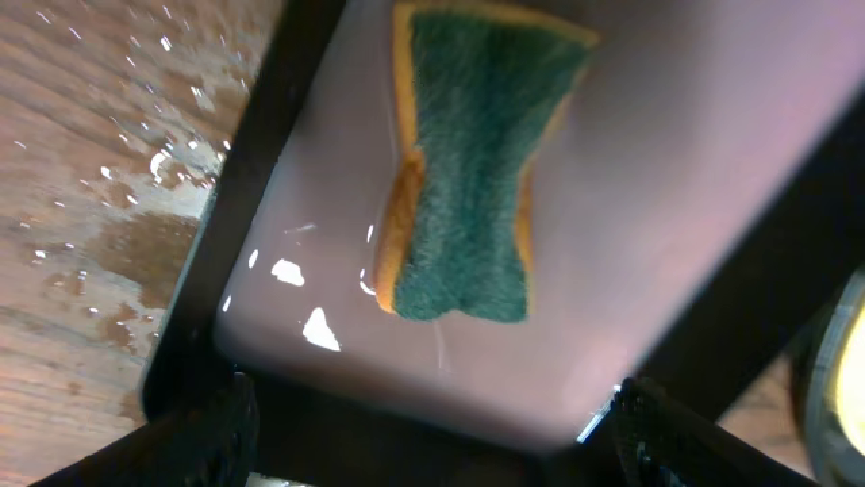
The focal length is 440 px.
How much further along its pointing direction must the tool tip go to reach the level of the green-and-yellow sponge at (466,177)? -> ~0.056 m
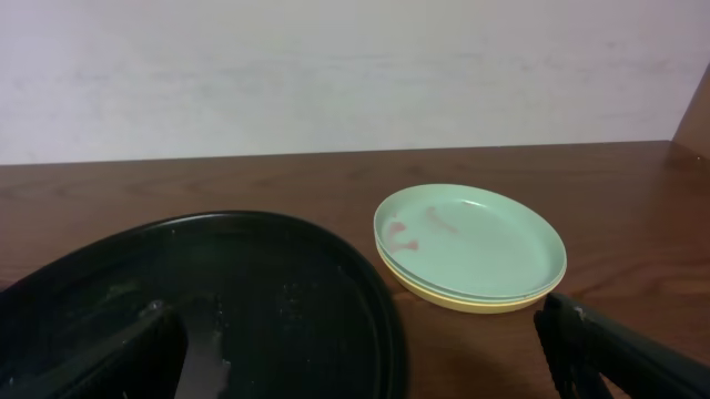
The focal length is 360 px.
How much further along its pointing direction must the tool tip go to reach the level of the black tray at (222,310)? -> ~0.173 m
